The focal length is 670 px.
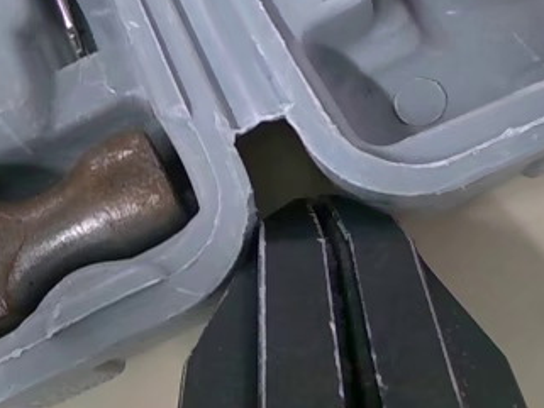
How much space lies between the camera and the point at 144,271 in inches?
3.22

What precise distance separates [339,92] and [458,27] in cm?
2.2

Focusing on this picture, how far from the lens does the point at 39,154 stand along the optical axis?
0.10 meters

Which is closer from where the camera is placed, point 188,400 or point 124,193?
point 188,400

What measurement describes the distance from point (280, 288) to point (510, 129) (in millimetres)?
35

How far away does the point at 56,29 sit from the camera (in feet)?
0.35

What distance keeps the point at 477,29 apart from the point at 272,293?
5.2cm

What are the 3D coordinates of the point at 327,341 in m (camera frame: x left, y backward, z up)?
(-0.005, -0.066, -0.013)

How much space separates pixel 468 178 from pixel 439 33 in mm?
27

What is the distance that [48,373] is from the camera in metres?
0.08

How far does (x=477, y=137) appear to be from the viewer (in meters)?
0.08

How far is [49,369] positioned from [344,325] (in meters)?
0.04

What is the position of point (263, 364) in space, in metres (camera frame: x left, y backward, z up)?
(0.001, -0.064, -0.015)

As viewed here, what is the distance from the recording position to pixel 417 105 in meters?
0.09

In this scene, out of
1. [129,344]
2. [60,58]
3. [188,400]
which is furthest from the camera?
[60,58]

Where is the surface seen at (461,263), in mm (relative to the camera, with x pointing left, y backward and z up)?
(-26, -93, -8)

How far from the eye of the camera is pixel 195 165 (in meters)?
0.09

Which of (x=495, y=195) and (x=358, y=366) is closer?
(x=358, y=366)

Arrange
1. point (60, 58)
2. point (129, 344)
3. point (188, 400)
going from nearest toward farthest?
point (188, 400)
point (129, 344)
point (60, 58)

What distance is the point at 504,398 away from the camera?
0.203 feet

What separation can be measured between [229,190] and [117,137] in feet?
0.06

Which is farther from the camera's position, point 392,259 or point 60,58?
point 60,58

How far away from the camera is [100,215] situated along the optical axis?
8.7 centimetres
